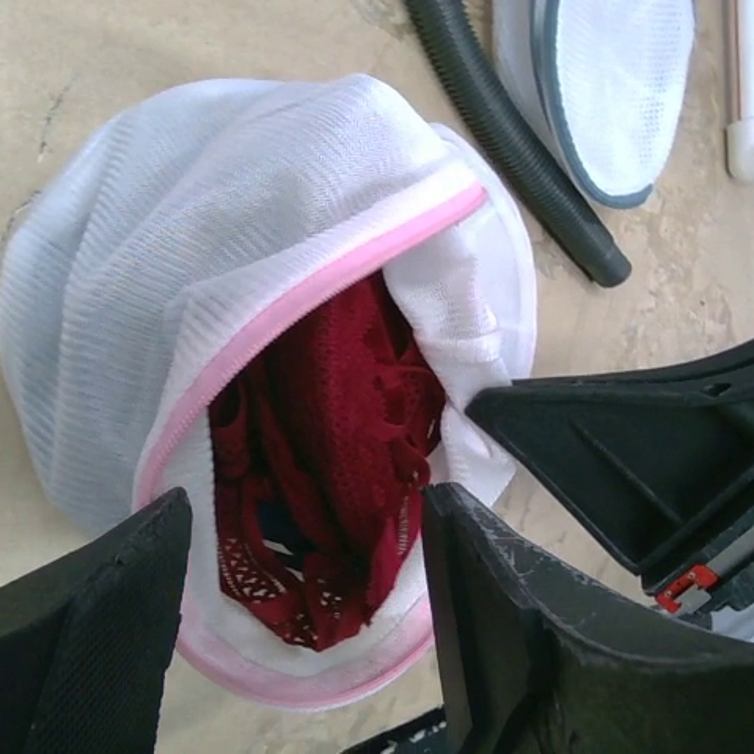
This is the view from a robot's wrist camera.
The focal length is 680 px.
Is the laundry bag at (266,305) within 5 cm of the gripper's line of approach? Answer yes or no. Yes.
Forward gap along the tool axis between gripper tips and the laundry bag at (266,305)? Use a full sentence. Projected onto the approach axis, the distance from the fingertips to the laundry bag at (266,305) comes to 2.2 cm.
Looking at the image, how far left or right of the fingertips is the black ribbed hose at (520,156)? Use a full sentence. The lateral offset of the black ribbed hose at (520,156) from the gripper fingertips is 9.9 cm right.
how far ahead along the gripper direction is the black ribbed hose at (520,156)
Use a full sentence. Ignoring sideways offset, the black ribbed hose at (520,156) is ahead of the fingertips along the gripper's axis by 25.4 cm.
